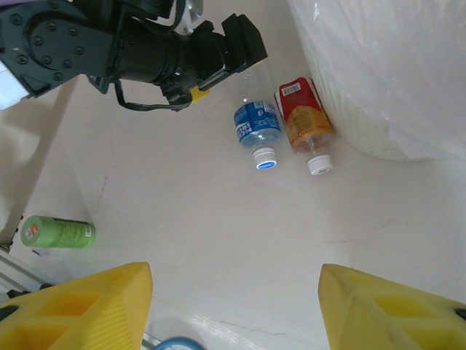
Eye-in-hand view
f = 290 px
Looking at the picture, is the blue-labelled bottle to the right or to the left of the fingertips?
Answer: Right.
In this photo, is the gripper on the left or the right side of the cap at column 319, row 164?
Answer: Left.
